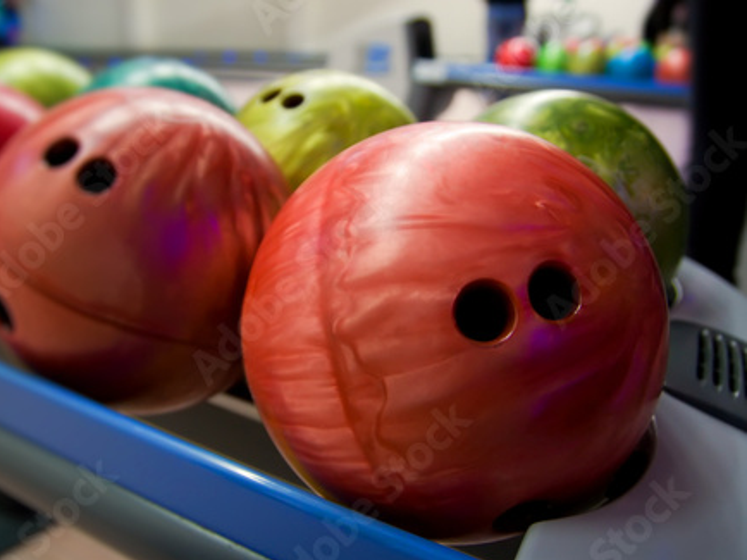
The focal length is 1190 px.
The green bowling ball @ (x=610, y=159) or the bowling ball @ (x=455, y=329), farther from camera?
the green bowling ball
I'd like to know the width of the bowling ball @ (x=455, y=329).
242 millimetres
